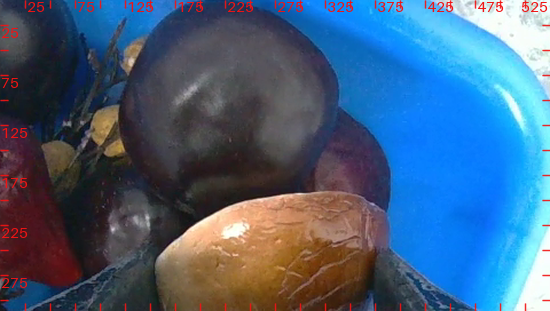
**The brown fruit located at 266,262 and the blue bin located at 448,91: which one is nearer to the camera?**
The brown fruit

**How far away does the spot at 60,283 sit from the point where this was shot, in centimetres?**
16.2 cm

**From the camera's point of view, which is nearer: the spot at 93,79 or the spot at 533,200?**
The spot at 533,200

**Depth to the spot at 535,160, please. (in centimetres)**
14.0 cm

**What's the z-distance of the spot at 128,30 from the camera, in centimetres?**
18.9 cm

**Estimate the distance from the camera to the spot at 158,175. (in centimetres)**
13.3 cm

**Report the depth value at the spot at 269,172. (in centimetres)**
13.4 cm

